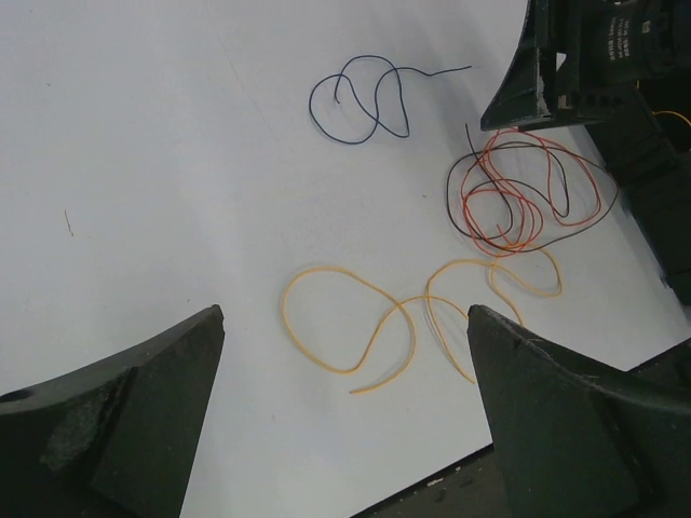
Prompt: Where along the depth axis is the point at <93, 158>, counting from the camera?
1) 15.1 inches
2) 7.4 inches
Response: 1

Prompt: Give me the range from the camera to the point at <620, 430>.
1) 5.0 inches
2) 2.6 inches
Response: 2

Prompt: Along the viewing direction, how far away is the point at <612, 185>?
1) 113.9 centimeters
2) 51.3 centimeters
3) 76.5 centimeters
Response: 2

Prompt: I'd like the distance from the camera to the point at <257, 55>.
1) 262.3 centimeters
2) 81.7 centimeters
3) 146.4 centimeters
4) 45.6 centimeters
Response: 4

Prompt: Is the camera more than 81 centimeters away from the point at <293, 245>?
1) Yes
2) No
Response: 2

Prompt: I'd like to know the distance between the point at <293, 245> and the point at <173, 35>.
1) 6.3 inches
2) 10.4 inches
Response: 2

